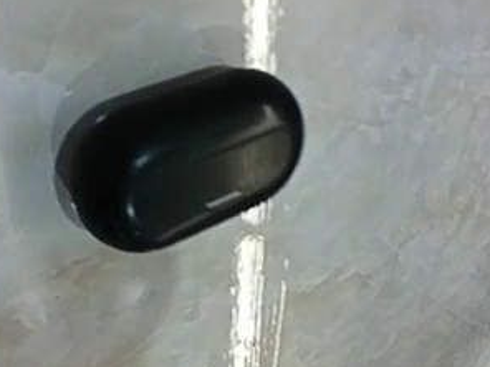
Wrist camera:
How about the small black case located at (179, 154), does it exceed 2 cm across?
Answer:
Yes
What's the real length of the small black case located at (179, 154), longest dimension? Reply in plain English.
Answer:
Best guess, 6.4 cm.
